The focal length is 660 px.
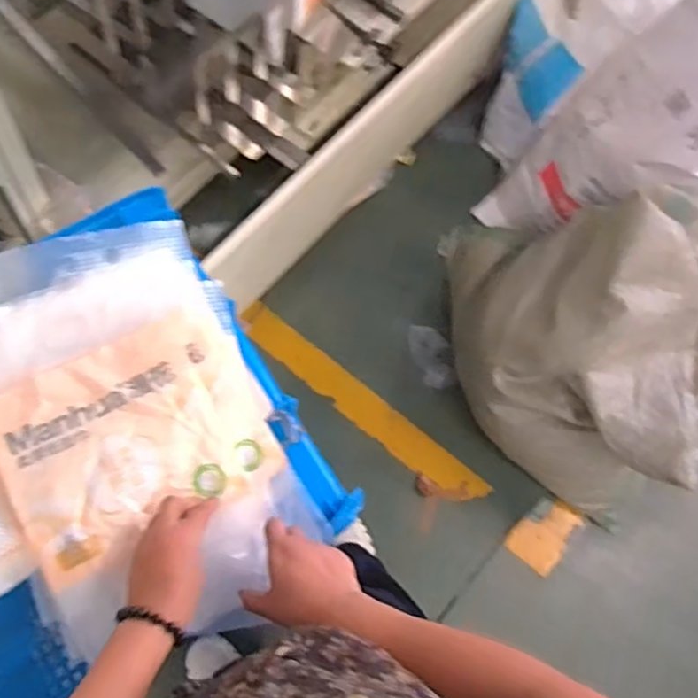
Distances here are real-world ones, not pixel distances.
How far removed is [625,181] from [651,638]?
0.993 meters

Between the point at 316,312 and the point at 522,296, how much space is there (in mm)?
465

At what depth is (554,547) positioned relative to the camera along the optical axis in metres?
1.518

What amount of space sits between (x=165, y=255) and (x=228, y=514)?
30.8 cm

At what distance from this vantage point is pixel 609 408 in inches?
51.34

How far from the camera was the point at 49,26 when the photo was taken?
1428 mm

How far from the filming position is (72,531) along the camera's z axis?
2.057 feet

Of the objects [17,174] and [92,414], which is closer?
[92,414]

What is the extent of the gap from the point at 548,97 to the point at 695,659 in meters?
1.306

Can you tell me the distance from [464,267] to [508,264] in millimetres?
164

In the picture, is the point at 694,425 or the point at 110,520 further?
the point at 694,425

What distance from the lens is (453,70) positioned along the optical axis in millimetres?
1631

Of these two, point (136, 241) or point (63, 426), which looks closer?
point (63, 426)

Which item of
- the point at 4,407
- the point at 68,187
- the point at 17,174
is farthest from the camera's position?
the point at 68,187

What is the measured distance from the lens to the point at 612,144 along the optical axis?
4.996 ft

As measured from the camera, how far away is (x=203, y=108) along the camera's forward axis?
123.9 cm

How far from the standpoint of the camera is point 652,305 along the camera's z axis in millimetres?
1316

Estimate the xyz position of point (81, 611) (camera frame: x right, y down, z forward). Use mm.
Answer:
(-273, 269, 617)

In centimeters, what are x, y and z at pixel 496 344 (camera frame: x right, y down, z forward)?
(29.7, -0.4, 143.1)

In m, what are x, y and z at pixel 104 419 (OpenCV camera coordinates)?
(-0.264, 0.076, 0.674)

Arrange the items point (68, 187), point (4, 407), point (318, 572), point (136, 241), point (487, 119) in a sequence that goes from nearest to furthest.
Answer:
point (318, 572) → point (4, 407) → point (136, 241) → point (68, 187) → point (487, 119)

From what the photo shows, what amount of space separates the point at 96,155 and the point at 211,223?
31.5 cm

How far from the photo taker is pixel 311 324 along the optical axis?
5.276ft
